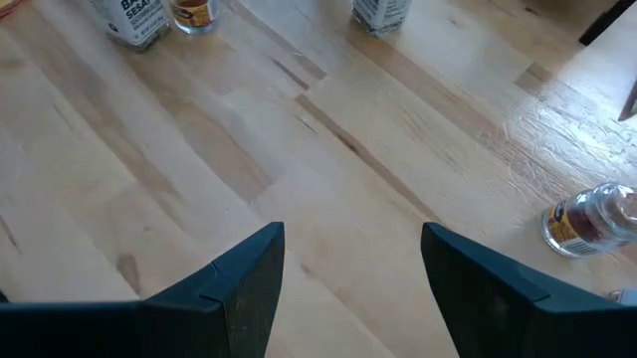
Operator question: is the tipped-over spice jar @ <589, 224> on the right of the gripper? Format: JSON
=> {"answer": true}
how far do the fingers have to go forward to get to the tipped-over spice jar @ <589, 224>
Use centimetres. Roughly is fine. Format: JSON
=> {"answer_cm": 9}
